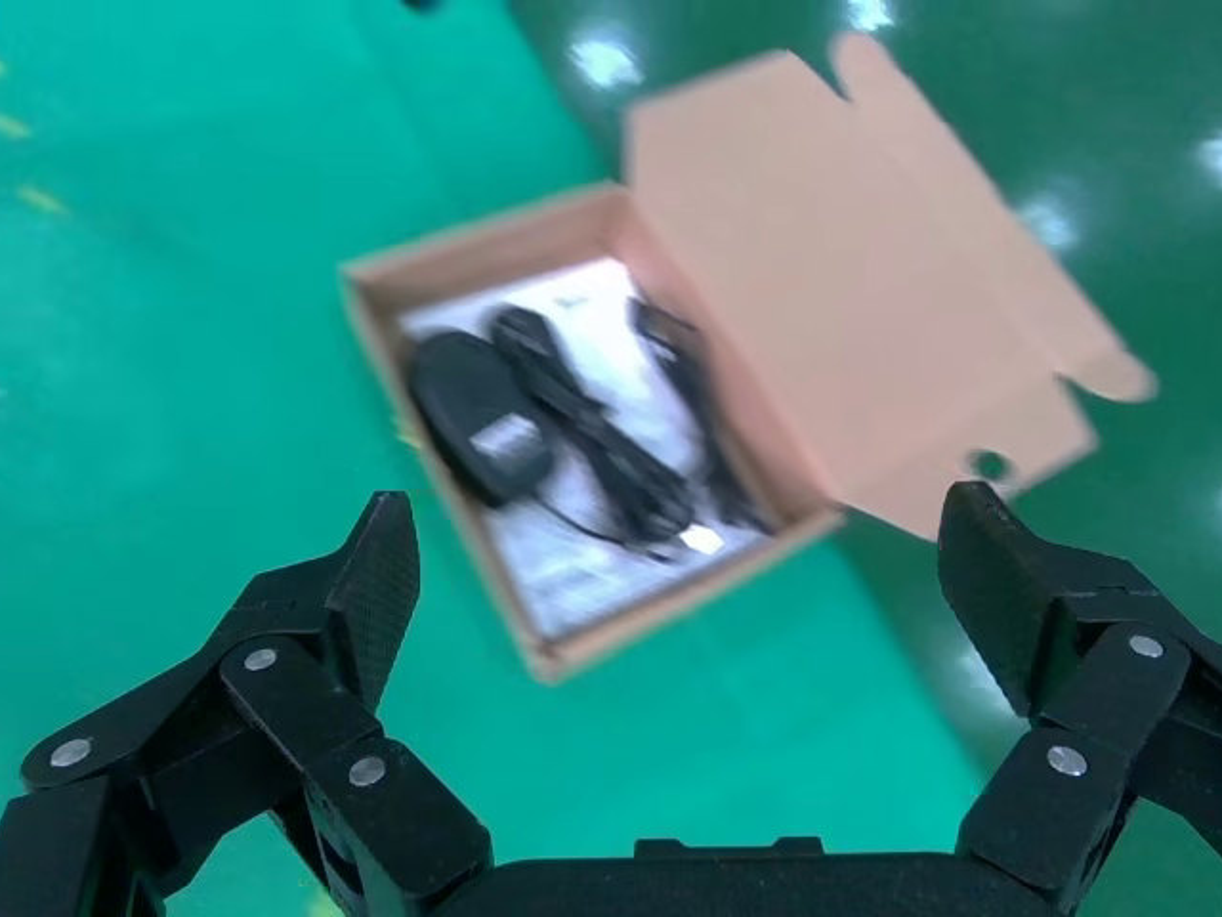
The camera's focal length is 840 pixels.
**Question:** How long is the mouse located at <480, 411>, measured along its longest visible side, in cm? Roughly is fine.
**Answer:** About 10 centimetres.

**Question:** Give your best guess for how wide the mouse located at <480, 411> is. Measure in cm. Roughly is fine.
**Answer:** About 6 centimetres.

